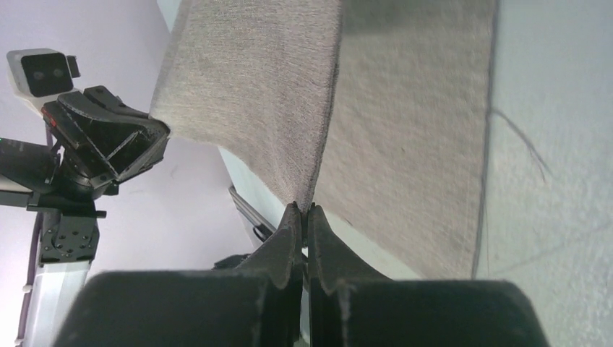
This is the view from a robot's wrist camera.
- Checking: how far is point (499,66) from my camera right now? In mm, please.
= 147
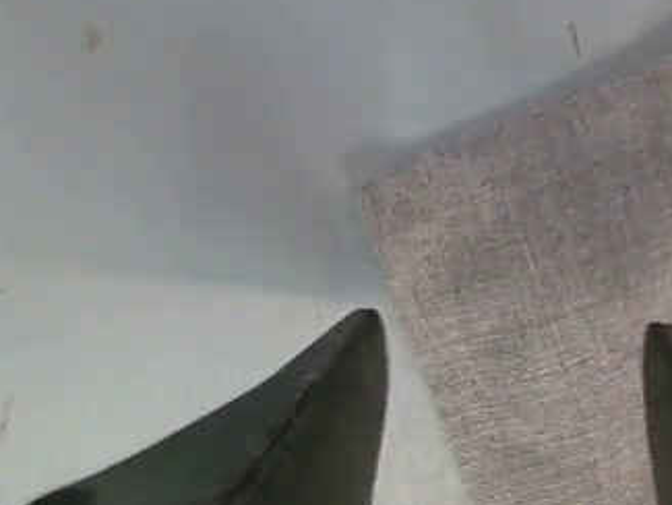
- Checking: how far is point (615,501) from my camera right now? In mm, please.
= 175
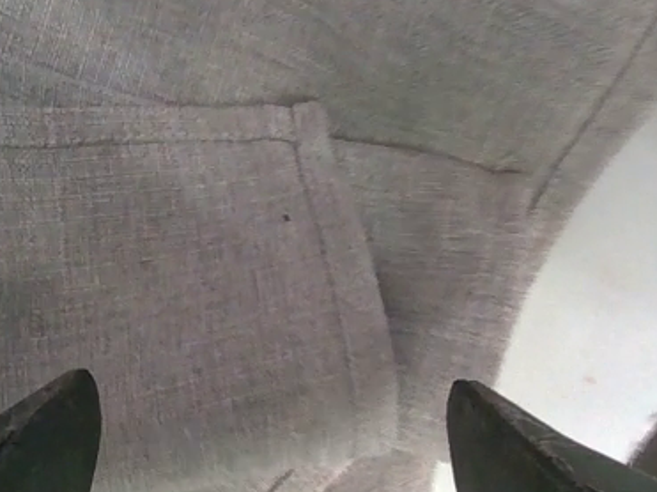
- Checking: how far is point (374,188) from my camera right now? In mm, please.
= 199
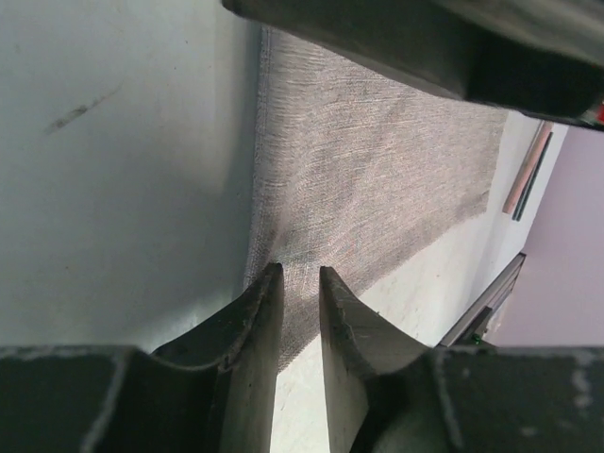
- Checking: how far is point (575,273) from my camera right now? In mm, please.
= 712
